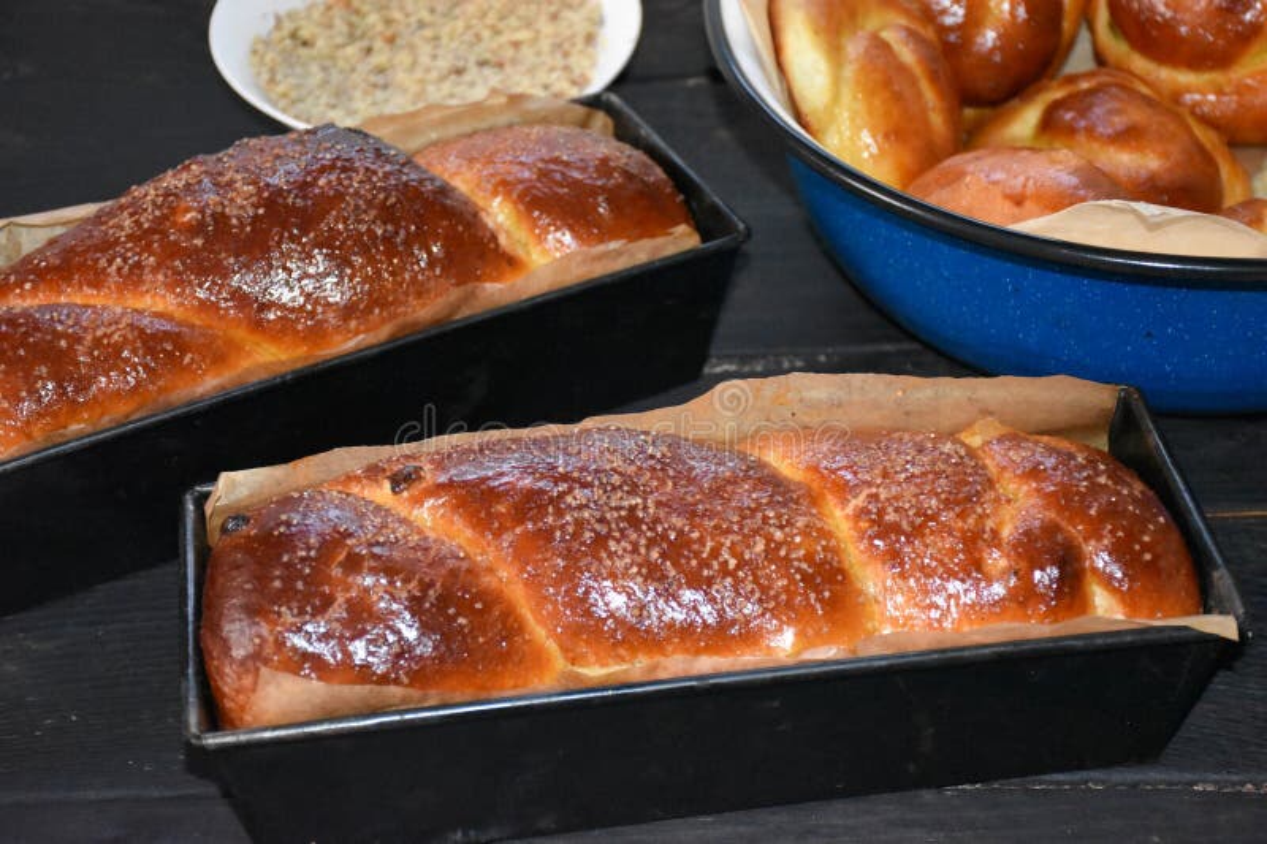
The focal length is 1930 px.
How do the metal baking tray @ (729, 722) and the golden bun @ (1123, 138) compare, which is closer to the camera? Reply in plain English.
The metal baking tray, I think.
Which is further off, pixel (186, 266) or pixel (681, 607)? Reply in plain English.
I'd go with pixel (186, 266).
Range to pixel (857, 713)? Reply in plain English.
That's 56.0 centimetres.
